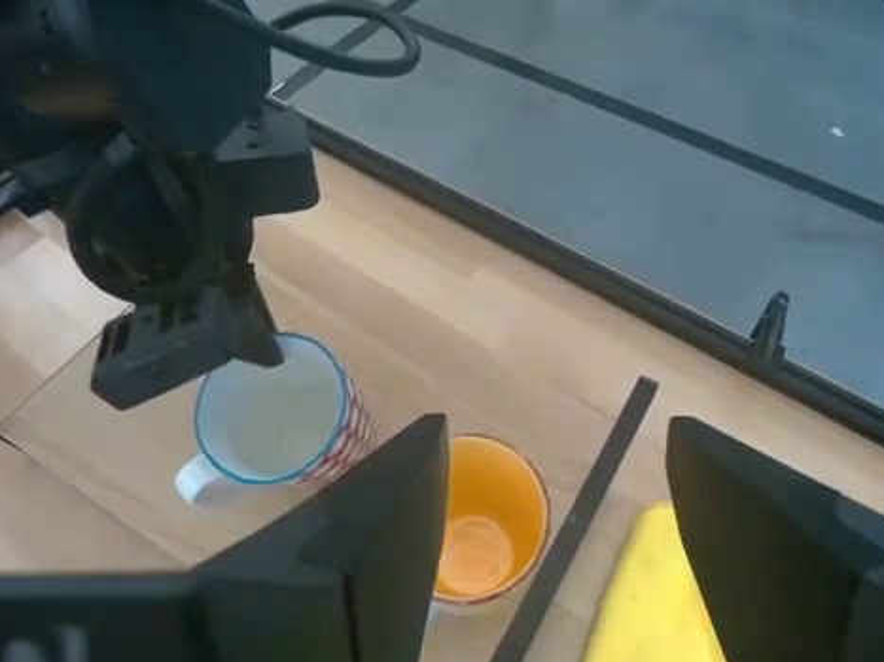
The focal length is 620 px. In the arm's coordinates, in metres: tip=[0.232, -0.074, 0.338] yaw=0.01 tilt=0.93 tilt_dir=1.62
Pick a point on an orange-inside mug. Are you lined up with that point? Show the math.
Orange-inside mug: pixel (496, 532)
Going straight down, the gripper lands at: (557, 653)
Gap right in the image ≈ -0.037 m
Gap up in the image ≈ 0.067 m
Image right, in the arm's axes = (cos(yaw), sin(yaw)) = (cos(0.01), sin(0.01)) = (1.000, 0.010)
Image up, in the arm's axes = (-sin(yaw), cos(yaw)) = (-0.010, 1.000)
Move = gap right × image right + gap up × image up = -0.037 × (1.000, 0.010) + 0.067 × (-0.010, 1.000) = (-0.038, 0.067) m
Target = tip + move = (0.232, -0.074) + (-0.038, 0.067) = (0.194, -0.007) m
Length of the move = √((-0.038)² + 0.067²) = 0.077 m
Lined up (within 0.02 m)? 0.077 ≥ 0.02, so no
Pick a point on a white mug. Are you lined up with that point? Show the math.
White mug: pixel (281, 417)
Going straight down, the gripper lands at: (557, 653)
Gap right in the image ≈ -0.152 m
Gap up in the image ≈ 0.107 m
Image right, in the arm's axes = (cos(yaw), sin(yaw)) = (cos(0.01), sin(0.01)) = (1.000, 0.010)
Image up, in the arm's axes = (-sin(yaw), cos(yaw)) = (-0.010, 1.000)
Move = gap right × image right + gap up × image up = -0.152 × (1.000, 0.010) + 0.107 × (-0.010, 1.000) = (-0.153, 0.105) m
Target = tip + move = (0.232, -0.074) + (-0.153, 0.105) = (0.079, 0.031) m
Length of the move = √((-0.153)² + 0.105²) = 0.186 m
Lined up (within 0.02 m)? 0.186 ≥ 0.02, so no
